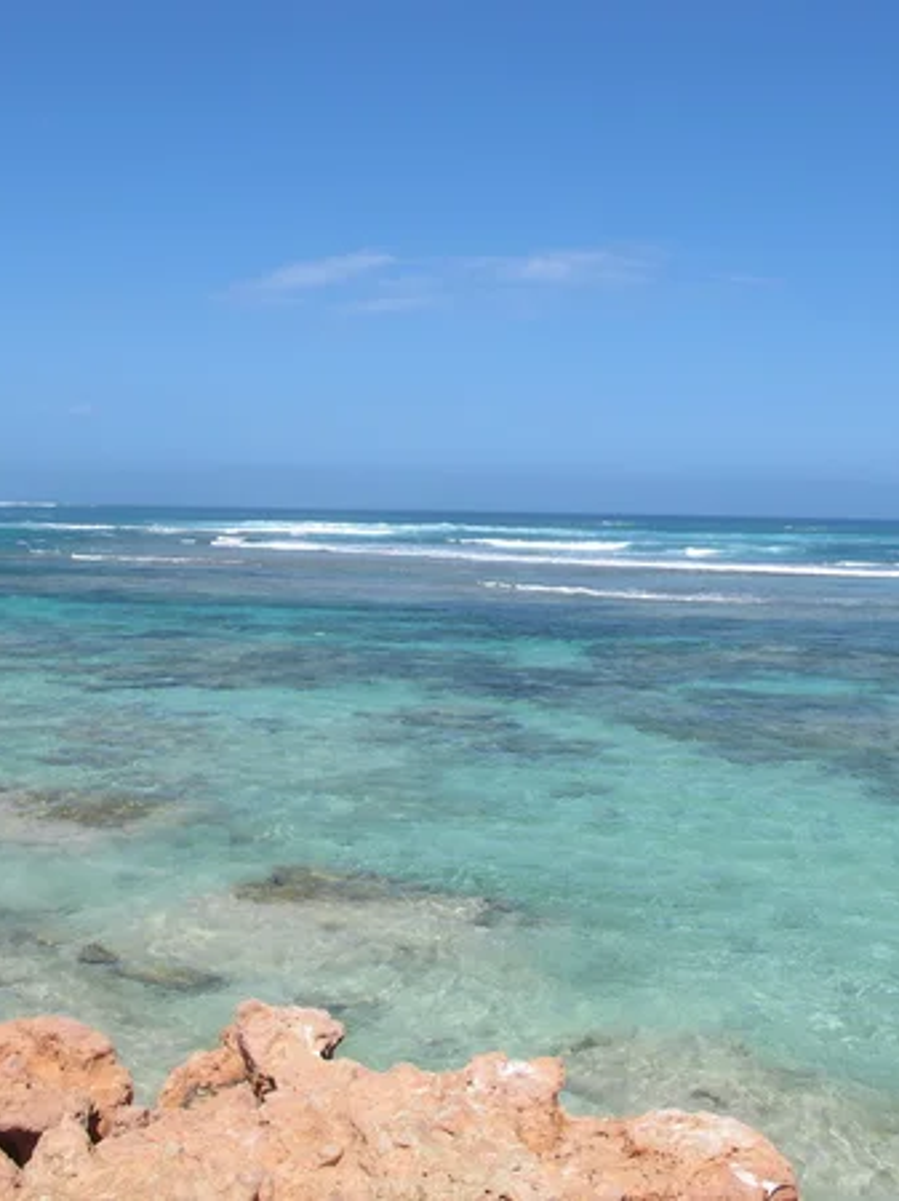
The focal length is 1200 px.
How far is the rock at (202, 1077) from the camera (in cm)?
430.9
